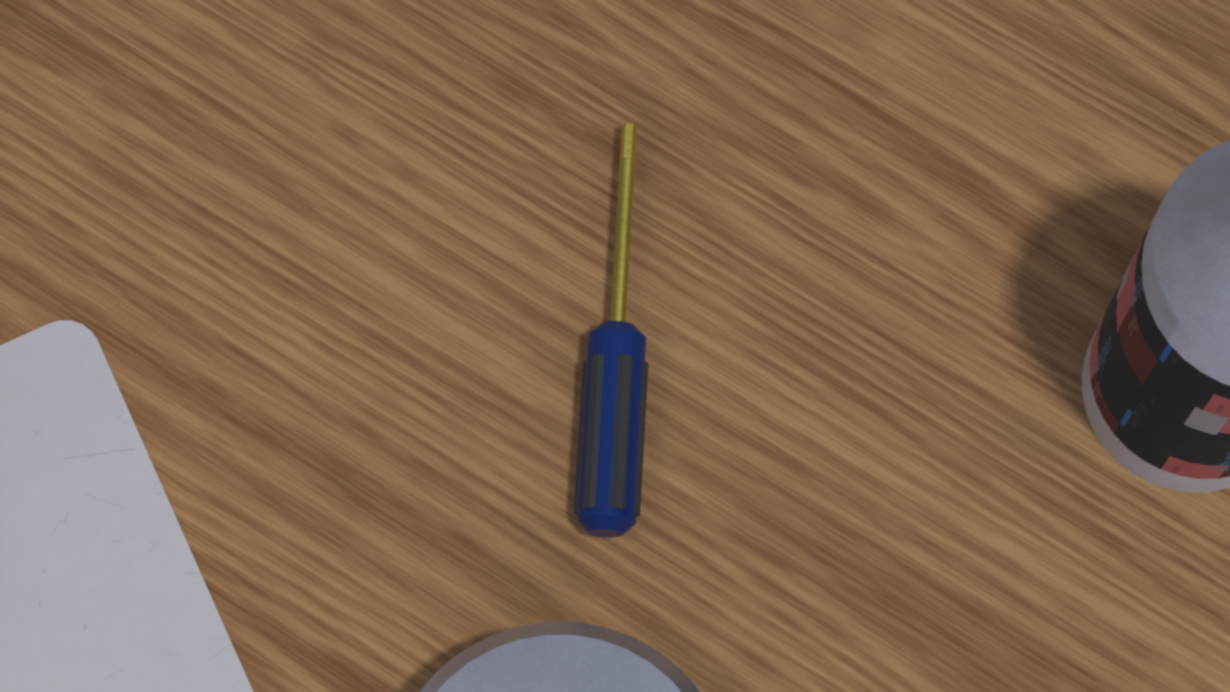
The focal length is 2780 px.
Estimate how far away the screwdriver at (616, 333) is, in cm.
75.7
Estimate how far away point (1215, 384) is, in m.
0.631
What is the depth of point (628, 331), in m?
0.719
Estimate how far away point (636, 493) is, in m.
0.711
